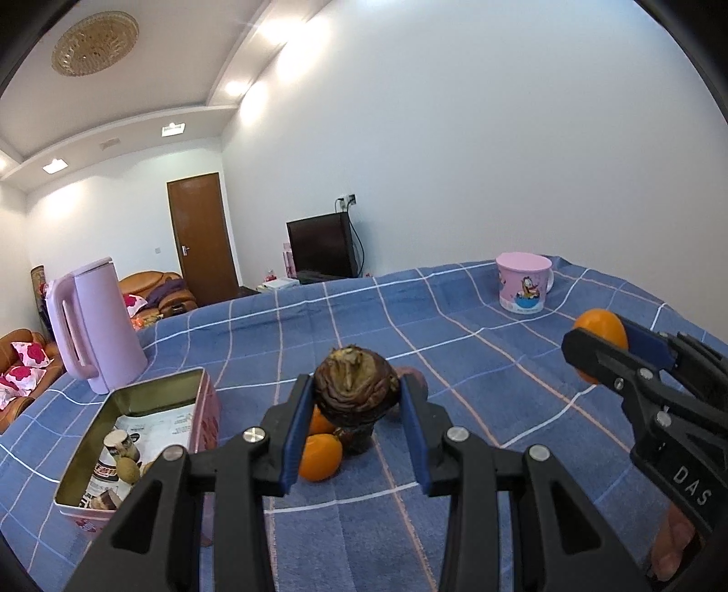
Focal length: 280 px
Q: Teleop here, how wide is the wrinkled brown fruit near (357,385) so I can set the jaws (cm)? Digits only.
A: 3.5
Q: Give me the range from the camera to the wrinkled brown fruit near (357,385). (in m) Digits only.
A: 0.108
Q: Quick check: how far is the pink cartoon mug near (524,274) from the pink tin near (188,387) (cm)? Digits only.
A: 49.2
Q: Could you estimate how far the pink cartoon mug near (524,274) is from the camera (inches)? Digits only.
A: 14.7
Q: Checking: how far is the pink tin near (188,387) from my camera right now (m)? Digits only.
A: 0.278
